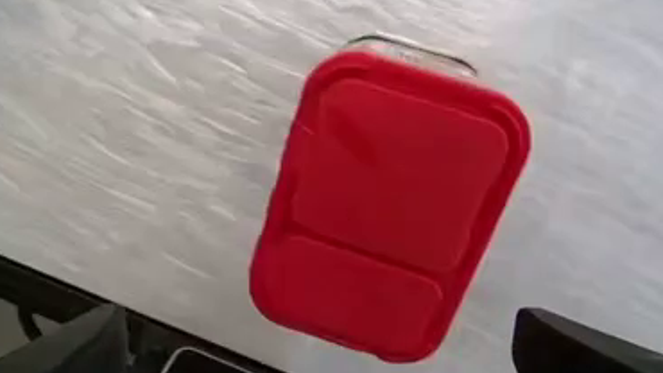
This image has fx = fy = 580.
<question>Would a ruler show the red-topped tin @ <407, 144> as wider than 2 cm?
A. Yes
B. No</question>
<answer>A. Yes</answer>
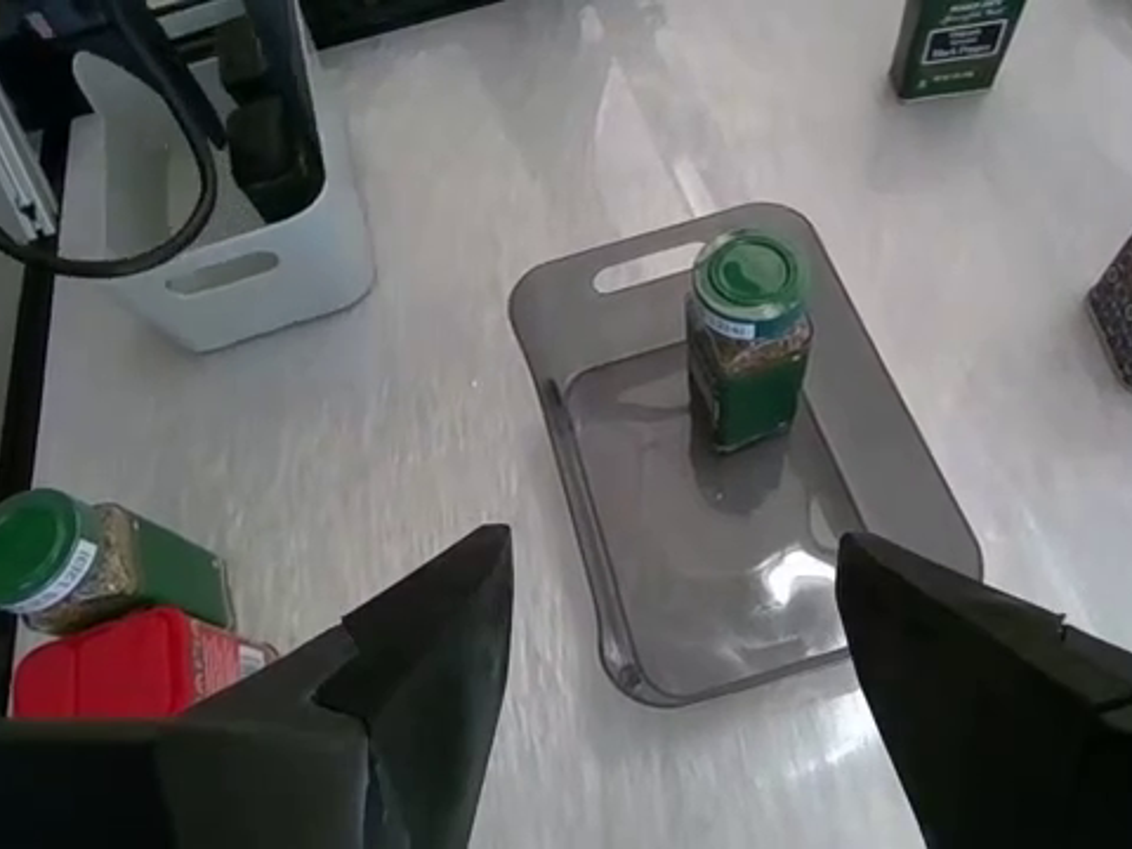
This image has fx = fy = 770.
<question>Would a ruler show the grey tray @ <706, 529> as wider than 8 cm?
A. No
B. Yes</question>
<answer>B. Yes</answer>
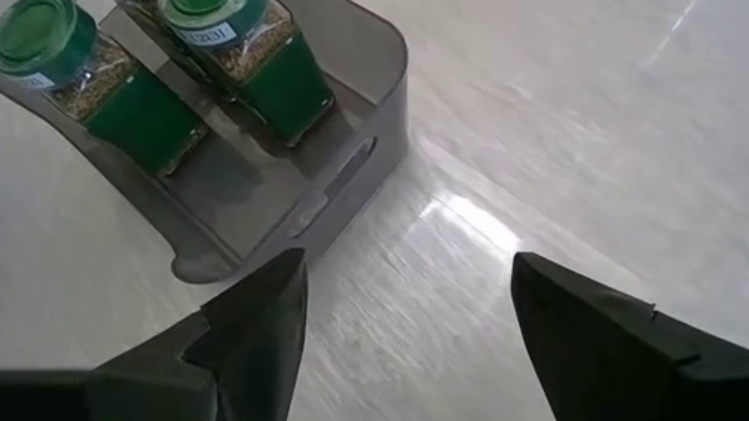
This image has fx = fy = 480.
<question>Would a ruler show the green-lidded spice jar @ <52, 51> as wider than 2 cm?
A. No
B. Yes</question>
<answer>B. Yes</answer>
